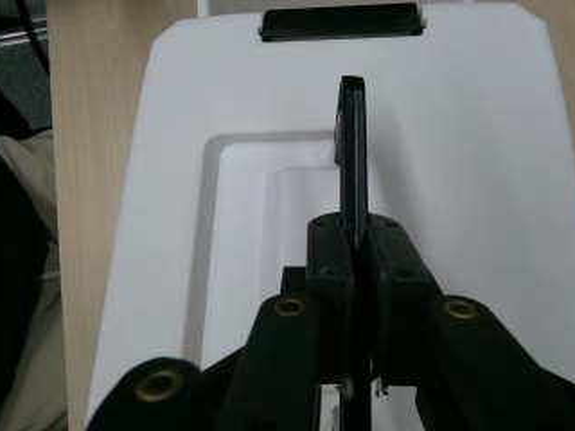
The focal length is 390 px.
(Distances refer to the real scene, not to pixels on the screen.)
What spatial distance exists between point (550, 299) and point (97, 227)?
35.5 centimetres

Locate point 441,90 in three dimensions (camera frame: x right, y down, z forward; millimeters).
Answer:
(68, -55, 168)

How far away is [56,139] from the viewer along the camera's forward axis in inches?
15.61

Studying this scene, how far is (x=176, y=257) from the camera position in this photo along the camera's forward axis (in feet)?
0.527

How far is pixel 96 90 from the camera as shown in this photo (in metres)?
0.408

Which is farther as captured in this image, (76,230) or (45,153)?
(45,153)

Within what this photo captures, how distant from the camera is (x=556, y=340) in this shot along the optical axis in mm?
120

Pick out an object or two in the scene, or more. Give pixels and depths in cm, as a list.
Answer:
- smartphone [354, 146]: 9.8 cm

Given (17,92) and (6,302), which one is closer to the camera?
(6,302)

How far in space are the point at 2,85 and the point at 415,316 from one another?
1.517 m

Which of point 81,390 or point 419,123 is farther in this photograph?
point 81,390

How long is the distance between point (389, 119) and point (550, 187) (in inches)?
2.76

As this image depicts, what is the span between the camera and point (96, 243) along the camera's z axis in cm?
36.2

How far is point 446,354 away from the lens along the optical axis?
2.35 inches

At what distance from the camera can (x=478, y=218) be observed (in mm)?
148

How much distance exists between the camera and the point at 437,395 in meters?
0.064

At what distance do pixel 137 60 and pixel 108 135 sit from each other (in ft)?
0.292

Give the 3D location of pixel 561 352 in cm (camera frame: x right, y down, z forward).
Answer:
(8.8, 4.4, 11.8)
